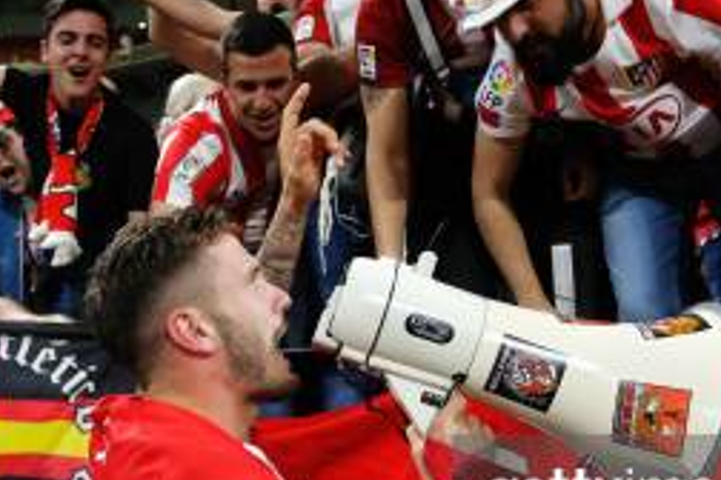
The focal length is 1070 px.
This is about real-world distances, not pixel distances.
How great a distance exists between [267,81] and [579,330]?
181 cm

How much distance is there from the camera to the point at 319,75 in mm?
3388

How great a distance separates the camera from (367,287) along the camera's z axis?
1677mm

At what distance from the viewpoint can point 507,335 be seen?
66.9 inches

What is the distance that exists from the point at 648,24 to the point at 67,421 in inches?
73.9

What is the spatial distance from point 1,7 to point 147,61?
15.0 ft

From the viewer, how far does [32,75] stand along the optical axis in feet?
14.3

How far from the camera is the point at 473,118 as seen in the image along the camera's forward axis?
3077mm

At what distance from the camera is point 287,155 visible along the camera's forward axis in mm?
2703

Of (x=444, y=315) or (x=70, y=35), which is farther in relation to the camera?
(x=70, y=35)

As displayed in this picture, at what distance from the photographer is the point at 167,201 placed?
10.6 feet

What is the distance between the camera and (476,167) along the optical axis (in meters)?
2.81

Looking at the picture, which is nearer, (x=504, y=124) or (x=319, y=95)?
(x=504, y=124)

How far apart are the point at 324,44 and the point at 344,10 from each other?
13 centimetres

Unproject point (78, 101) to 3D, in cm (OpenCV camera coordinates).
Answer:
(-109, -53, 413)

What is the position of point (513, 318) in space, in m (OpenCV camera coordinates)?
(0.24, 0.13, 1.72)

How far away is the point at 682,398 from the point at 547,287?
48.7 inches

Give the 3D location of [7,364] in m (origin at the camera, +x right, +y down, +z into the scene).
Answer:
(-1.06, 0.37, 3.13)

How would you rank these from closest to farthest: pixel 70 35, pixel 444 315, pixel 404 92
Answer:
pixel 444 315, pixel 404 92, pixel 70 35

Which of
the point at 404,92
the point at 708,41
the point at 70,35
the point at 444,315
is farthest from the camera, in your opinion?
the point at 70,35

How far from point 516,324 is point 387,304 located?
8.5 inches

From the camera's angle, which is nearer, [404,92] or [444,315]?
[444,315]

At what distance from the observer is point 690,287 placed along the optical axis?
2.95 m
